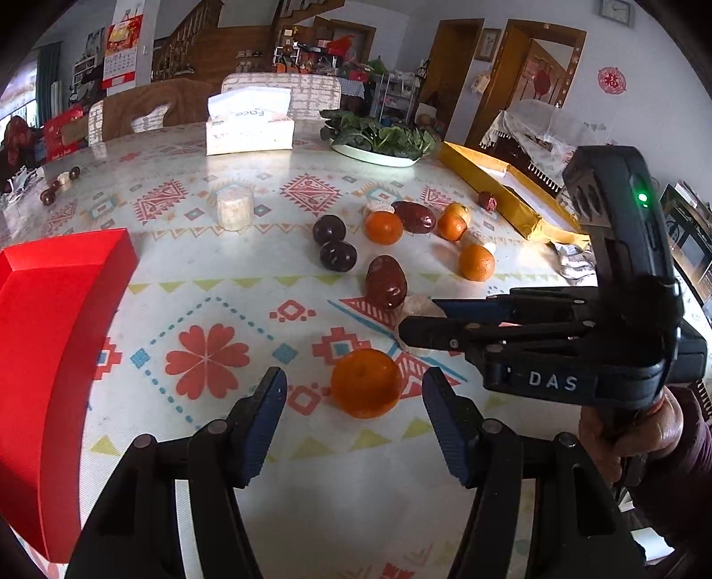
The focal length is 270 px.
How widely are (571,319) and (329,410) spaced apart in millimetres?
151

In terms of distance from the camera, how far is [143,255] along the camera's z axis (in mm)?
183

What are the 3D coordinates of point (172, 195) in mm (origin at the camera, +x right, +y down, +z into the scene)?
(-212, -122, 250)

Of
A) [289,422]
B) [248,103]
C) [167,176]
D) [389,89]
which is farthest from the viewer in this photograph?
[389,89]

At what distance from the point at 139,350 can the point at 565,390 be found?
0.222 metres

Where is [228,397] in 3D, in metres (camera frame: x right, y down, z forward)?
(-0.069, 0.053, 0.131)

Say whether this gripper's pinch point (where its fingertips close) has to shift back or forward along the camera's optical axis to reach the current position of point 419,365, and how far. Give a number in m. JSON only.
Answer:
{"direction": "forward", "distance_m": 0.041}

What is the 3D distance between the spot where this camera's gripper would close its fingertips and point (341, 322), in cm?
5.7

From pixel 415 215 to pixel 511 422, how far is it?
207mm

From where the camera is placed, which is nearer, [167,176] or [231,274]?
[231,274]

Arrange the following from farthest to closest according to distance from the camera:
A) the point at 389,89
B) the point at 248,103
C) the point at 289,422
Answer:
1. the point at 389,89
2. the point at 248,103
3. the point at 289,422

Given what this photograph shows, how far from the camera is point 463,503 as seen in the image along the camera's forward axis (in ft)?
0.370

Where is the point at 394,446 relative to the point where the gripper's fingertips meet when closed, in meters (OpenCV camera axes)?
(0.022, 0.044, 0.002)

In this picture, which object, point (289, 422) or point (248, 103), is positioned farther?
point (248, 103)

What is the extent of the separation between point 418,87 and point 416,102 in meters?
0.247

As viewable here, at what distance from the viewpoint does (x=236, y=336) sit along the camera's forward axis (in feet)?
0.518

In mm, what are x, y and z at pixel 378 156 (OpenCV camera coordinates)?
(37, -226, 387)

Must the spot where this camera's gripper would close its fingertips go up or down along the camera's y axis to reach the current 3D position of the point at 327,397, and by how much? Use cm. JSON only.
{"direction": "down", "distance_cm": 1.9}

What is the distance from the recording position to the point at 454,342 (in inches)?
5.36

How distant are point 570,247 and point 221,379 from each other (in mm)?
484

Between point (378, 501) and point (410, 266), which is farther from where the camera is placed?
point (410, 266)

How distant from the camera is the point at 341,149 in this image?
1.322 feet

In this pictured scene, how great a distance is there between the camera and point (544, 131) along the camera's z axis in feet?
3.453

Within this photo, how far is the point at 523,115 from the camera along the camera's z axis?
122.6 cm

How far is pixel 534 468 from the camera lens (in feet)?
0.184

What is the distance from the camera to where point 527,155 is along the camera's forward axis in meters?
1.253

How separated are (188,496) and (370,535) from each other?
0.091 meters
